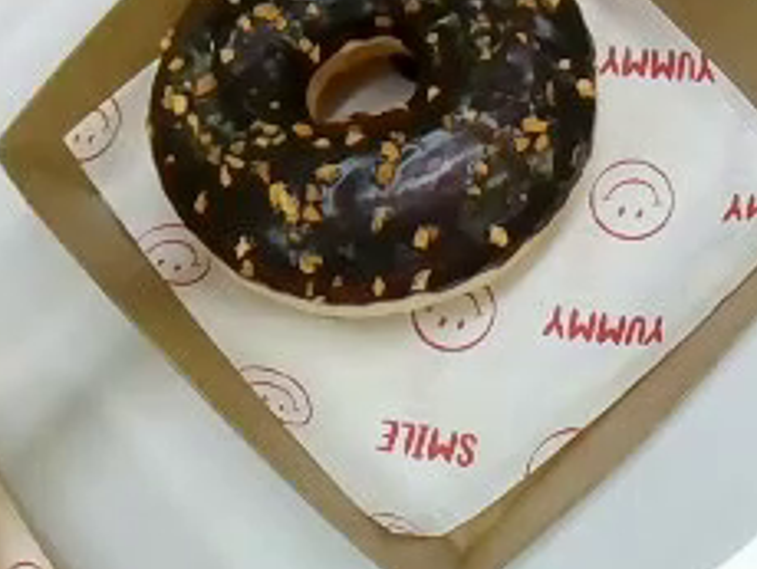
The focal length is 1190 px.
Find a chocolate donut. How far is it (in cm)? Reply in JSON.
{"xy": [383, 212], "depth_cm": 22.2}
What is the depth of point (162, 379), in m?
0.263
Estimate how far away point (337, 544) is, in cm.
24.8
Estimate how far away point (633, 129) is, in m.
0.243
